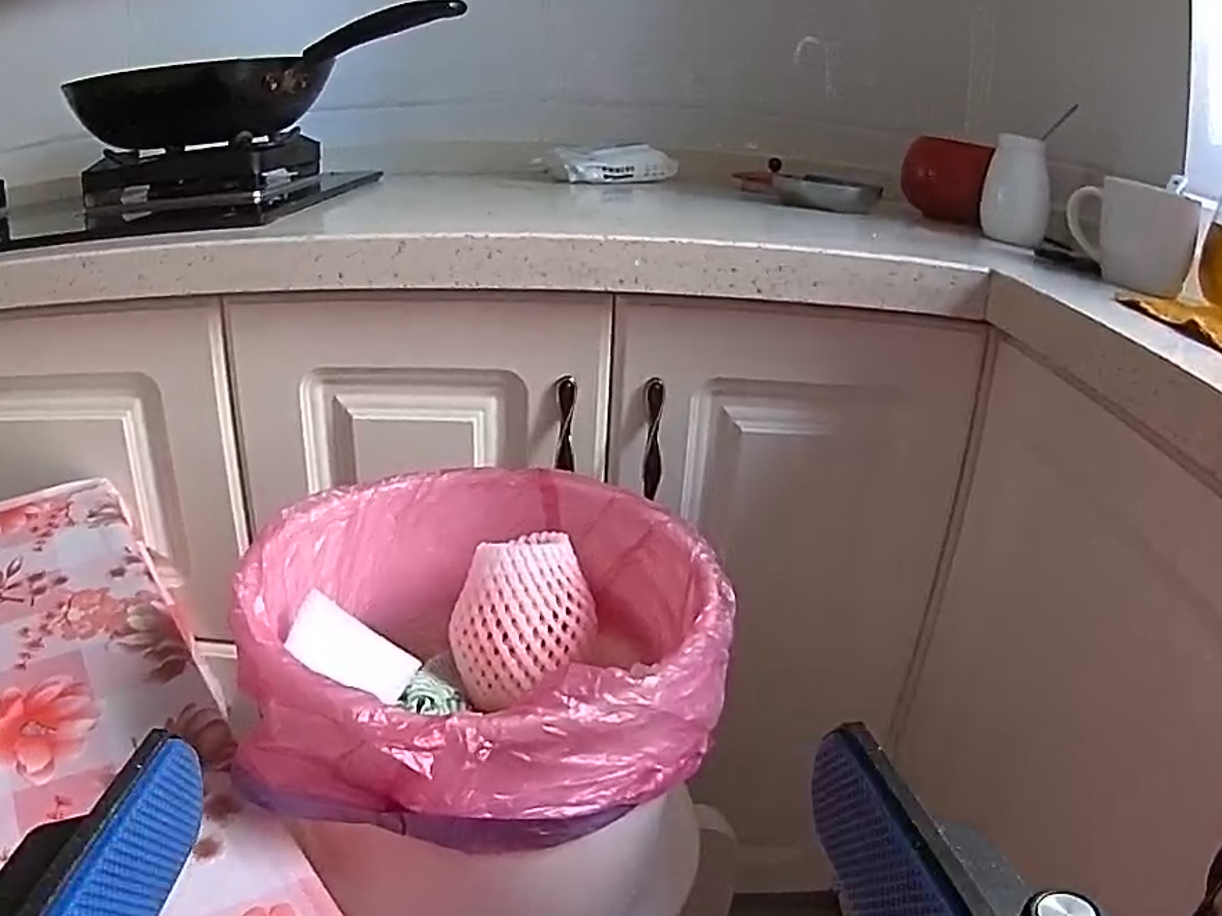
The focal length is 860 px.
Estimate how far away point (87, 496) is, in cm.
64.7
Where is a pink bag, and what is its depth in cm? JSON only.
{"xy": [622, 728], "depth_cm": 32.5}
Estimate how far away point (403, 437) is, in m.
0.651
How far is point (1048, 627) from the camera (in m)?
0.490
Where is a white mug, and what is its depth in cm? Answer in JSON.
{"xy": [1136, 229], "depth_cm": 51.5}
